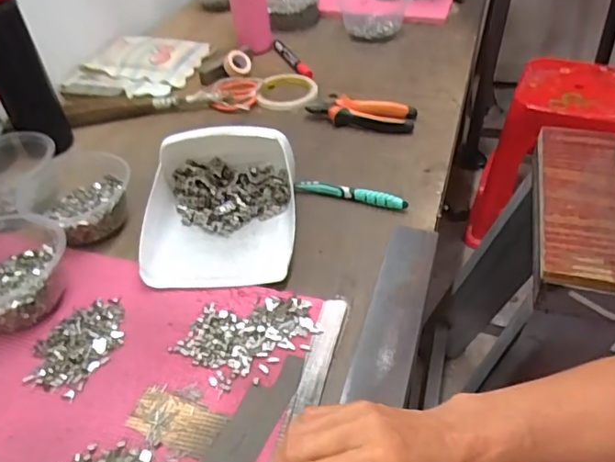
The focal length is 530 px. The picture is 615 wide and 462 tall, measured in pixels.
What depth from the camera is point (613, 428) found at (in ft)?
1.124

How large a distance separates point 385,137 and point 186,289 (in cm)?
33.8

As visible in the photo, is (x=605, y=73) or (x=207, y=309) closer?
(x=207, y=309)

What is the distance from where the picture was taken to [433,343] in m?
1.129

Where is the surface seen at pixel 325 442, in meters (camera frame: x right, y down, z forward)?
(0.011, 0.126, 0.319)

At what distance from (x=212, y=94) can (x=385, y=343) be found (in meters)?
0.486

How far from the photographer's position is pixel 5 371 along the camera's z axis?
460 millimetres

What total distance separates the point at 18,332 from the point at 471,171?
1501 millimetres

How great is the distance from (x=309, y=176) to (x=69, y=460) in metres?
0.386

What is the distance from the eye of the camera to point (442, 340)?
112.5cm

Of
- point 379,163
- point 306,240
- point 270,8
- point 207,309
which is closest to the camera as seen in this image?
point 207,309

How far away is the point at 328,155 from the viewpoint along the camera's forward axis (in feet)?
2.207

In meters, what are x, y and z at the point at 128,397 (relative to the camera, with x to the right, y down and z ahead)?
(-0.143, 0.133, 0.433)

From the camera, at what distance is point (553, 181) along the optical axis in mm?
669

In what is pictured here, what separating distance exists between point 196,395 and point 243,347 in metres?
0.053

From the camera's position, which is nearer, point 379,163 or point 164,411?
point 164,411

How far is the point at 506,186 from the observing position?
143.5 cm

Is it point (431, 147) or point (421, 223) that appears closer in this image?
point (421, 223)

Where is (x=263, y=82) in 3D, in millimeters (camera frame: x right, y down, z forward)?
(-67, -229, 808)

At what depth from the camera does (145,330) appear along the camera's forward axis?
481 millimetres

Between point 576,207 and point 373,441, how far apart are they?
0.456 meters

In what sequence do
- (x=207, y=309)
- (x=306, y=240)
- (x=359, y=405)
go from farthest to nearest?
(x=306, y=240) → (x=207, y=309) → (x=359, y=405)

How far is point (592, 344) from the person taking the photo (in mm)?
599
